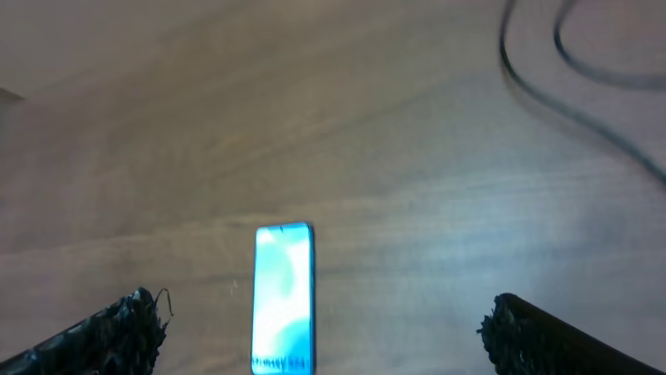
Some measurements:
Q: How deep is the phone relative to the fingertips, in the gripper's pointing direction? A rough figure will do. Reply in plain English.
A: Measured along the approach axis, the fingertips are short of the phone by 21 cm.
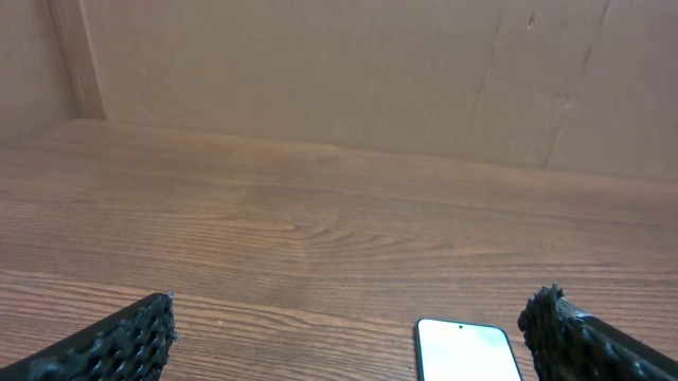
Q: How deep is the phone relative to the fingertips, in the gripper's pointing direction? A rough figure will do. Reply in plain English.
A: Measured along the approach axis, the fingertips are short of the phone by 11 cm.
